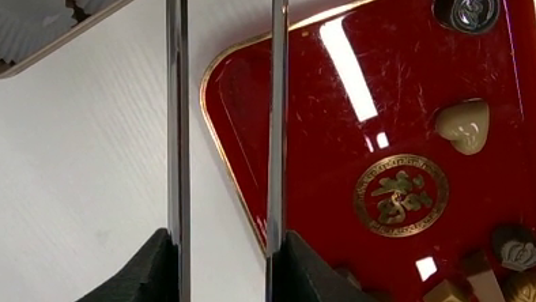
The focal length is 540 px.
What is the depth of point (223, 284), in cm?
35.1
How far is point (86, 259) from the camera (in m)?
0.35
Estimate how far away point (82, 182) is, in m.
0.32
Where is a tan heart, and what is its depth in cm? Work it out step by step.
Location: (461, 123)
Edges: (436, 127), (489, 127)
Apparent span = 489 - 436 = 53 px
Physical span ≈ 2.7 cm
Depth = focal length · physical span / apparent span = 540 · 2.7 / 53 = 27.5 cm
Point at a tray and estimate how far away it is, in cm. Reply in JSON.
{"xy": [380, 61], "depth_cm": 27.6}
